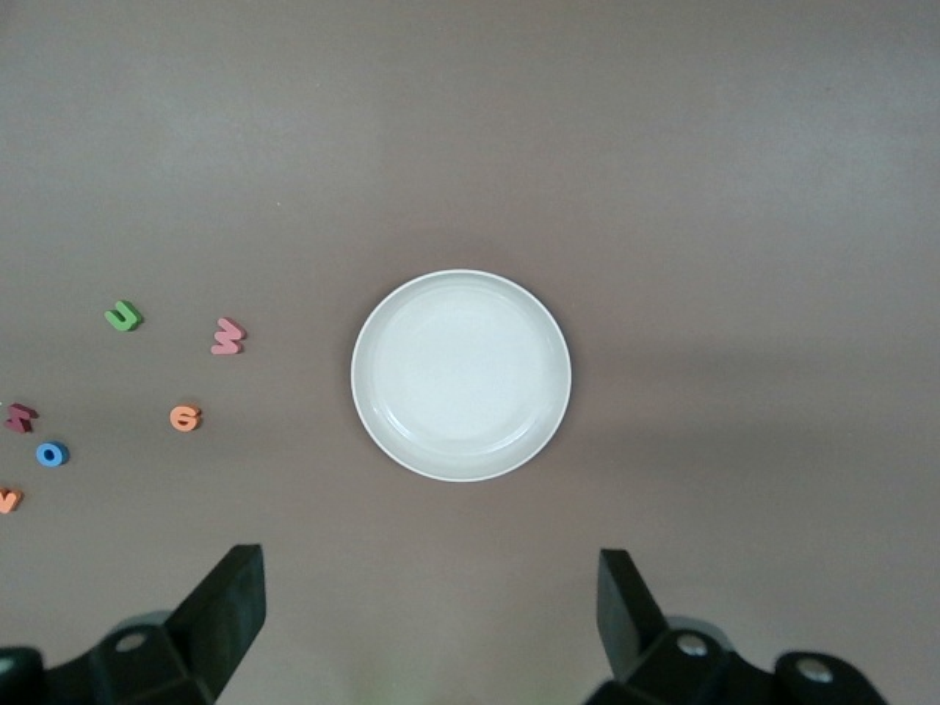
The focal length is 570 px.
jaw tip to the plate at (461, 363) distance:
0.370 m
